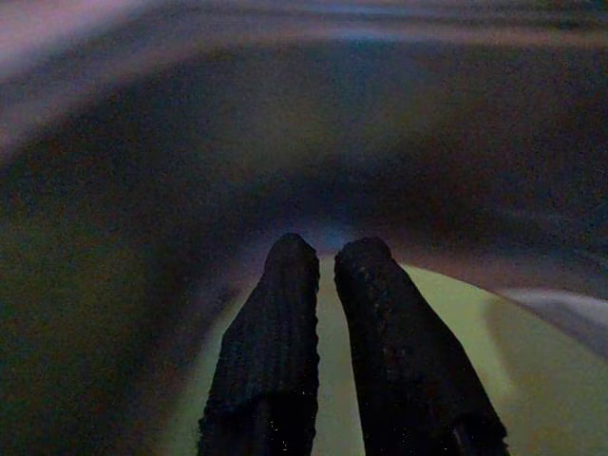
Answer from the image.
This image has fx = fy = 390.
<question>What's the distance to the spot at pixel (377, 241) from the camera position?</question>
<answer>~9.6 centimetres.</answer>
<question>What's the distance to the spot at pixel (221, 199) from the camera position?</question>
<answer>~22.1 centimetres.</answer>
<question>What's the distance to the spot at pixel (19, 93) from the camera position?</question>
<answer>~14.1 centimetres.</answer>
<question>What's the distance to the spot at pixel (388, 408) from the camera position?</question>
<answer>~6.1 centimetres.</answer>
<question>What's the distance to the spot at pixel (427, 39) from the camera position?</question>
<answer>~20.2 centimetres.</answer>
